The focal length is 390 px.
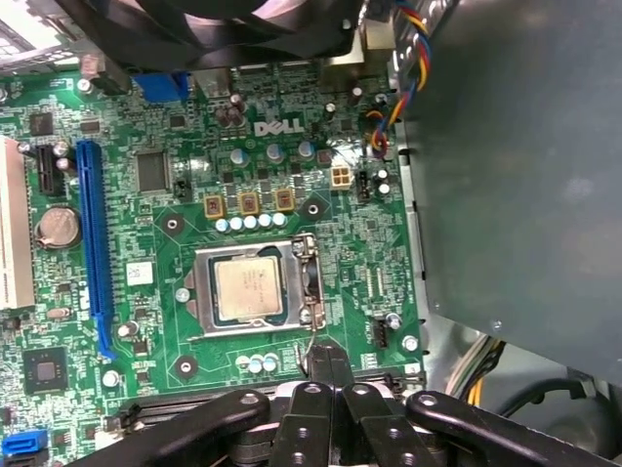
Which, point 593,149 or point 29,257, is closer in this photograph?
point 593,149

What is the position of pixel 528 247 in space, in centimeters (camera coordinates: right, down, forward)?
(6.7, 0.4, 11.8)

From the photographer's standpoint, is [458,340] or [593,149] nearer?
[593,149]

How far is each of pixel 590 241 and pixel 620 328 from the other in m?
0.021

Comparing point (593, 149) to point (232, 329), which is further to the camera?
point (232, 329)

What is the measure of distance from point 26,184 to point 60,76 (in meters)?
0.062

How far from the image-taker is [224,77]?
0.645ft

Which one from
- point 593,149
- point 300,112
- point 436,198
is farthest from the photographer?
point 300,112

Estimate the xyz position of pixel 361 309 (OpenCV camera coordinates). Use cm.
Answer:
(2.7, 4.1, 20.9)

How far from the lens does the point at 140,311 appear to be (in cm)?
20.3

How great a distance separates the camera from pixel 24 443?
7.52 inches

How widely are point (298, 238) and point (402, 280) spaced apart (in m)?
0.061

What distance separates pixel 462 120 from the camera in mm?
154

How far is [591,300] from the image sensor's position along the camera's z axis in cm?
9.4

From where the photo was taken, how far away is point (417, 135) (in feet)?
0.678

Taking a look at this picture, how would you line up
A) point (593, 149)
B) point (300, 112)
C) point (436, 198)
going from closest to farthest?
1. point (593, 149)
2. point (436, 198)
3. point (300, 112)

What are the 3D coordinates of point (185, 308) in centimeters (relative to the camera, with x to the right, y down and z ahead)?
(-6.7, 4.0, 20.5)

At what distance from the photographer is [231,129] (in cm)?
21.3

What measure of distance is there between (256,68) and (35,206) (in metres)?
0.141

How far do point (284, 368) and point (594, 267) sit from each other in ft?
0.505

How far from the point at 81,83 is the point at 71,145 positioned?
1.33 inches

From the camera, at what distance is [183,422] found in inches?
3.54

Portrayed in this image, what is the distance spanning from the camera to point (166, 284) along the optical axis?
0.675 feet
